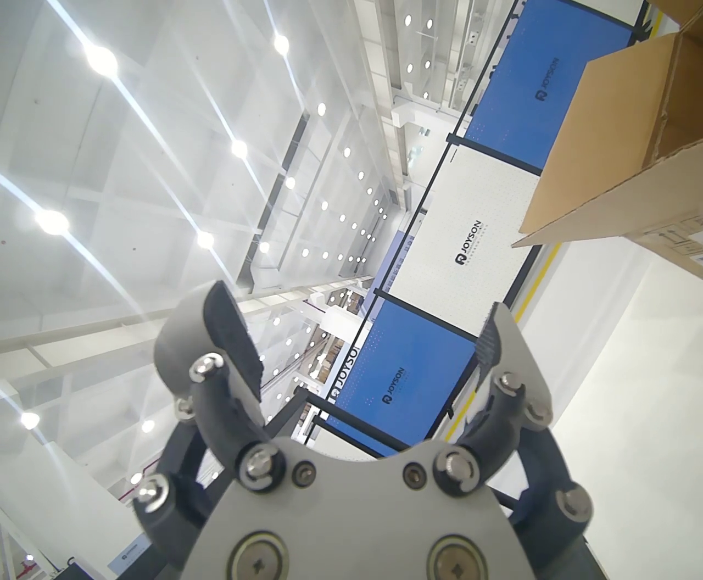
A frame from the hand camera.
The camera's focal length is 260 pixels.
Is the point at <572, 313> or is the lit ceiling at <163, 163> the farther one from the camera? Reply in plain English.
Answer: Looks like the lit ceiling at <163, 163>.
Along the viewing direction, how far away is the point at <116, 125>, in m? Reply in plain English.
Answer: Maybe 4.39 meters.
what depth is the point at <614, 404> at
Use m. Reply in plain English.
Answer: Maybe 0.34 meters.
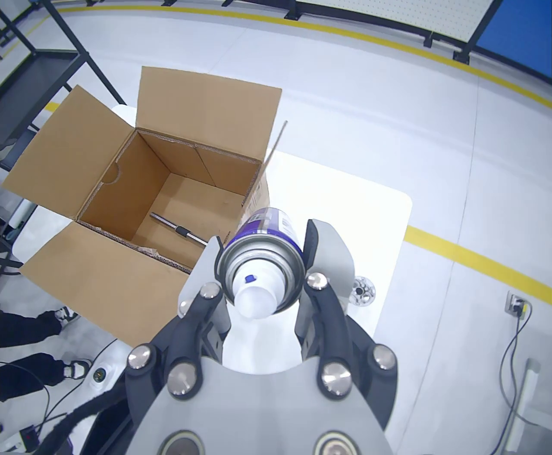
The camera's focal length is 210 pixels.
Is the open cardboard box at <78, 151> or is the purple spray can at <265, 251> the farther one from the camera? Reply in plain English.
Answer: Looks like the open cardboard box.
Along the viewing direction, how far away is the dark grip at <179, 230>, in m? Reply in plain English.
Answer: Maybe 0.50 meters.
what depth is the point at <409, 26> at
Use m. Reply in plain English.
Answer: Maybe 1.47 meters.
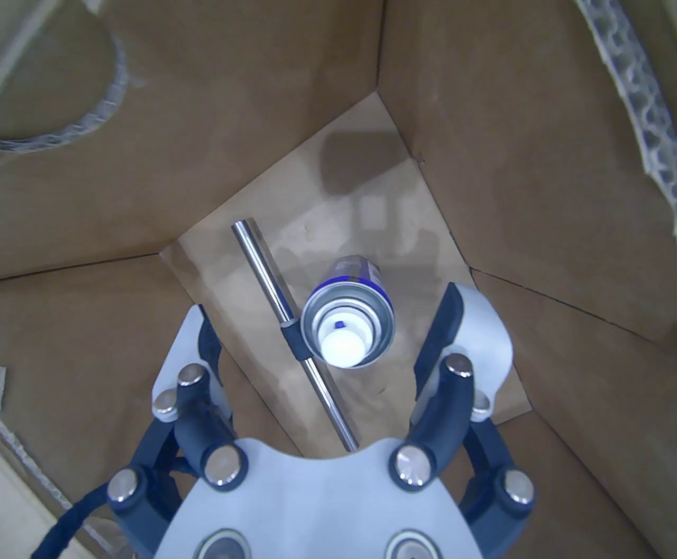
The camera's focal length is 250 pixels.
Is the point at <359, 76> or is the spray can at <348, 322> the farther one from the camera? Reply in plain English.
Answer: Looks like the point at <359, 76>.
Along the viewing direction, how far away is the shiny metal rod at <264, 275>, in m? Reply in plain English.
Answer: Maybe 0.20 meters.
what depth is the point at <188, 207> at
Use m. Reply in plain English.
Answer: Maybe 0.18 meters.
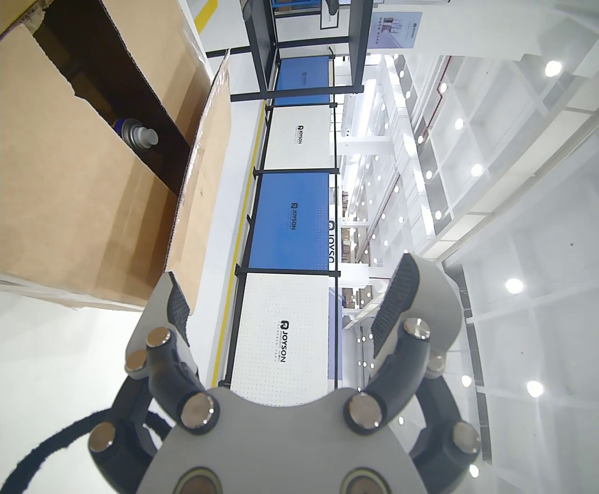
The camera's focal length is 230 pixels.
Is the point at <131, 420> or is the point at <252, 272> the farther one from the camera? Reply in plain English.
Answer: Looks like the point at <252, 272>.
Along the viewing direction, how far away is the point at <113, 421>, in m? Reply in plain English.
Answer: Maybe 0.07 meters.
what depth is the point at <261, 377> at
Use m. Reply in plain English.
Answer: Maybe 2.08 meters.
